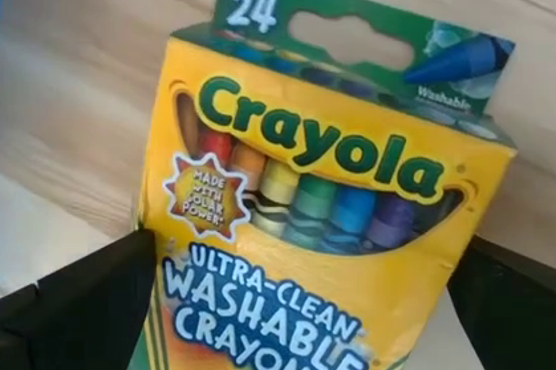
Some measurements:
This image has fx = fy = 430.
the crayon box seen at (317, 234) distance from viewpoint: 9 cm
